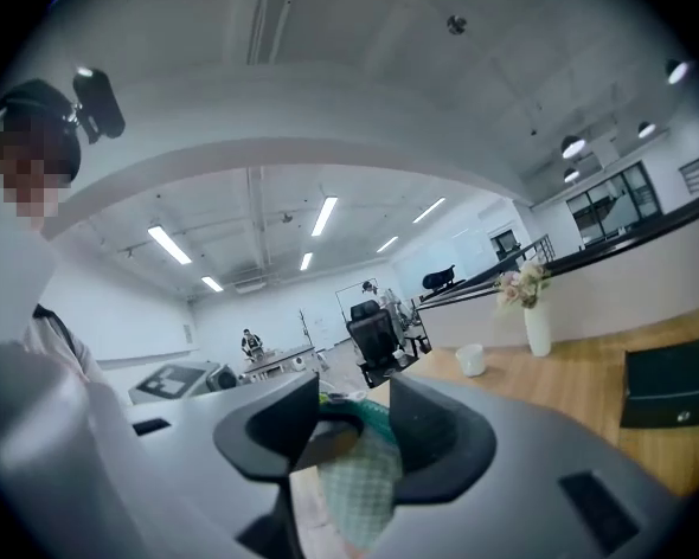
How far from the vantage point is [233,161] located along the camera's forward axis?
85.2cm

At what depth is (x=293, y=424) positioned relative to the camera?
0.219 feet

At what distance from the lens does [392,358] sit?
177.1cm

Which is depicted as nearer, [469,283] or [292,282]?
[469,283]

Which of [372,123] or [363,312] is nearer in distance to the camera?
[372,123]

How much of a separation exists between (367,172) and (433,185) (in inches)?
79.87

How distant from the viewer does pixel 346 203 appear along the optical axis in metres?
3.954

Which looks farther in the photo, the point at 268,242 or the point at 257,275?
the point at 257,275

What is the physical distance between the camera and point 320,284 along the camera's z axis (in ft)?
18.444

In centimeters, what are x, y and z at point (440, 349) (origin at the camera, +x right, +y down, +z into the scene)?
(48.2, 37.5, 84.5)

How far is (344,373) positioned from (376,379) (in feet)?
6.373

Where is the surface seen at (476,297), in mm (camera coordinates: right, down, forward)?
(533, 75, 647)

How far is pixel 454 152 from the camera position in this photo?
5.575ft

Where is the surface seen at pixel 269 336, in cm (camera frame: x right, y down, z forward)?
(-233.5, 166.4, 480.6)

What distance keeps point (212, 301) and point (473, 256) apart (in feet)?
24.023

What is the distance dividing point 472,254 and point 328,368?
4.416m

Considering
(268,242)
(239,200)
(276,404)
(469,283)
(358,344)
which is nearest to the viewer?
(276,404)

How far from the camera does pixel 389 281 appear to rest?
5545 mm

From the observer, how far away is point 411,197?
441.0 cm

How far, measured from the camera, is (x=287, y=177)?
2.650 meters

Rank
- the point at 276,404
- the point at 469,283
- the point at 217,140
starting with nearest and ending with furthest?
the point at 276,404
the point at 217,140
the point at 469,283

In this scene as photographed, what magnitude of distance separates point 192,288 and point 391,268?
6.117 m

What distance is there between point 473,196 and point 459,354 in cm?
500.7
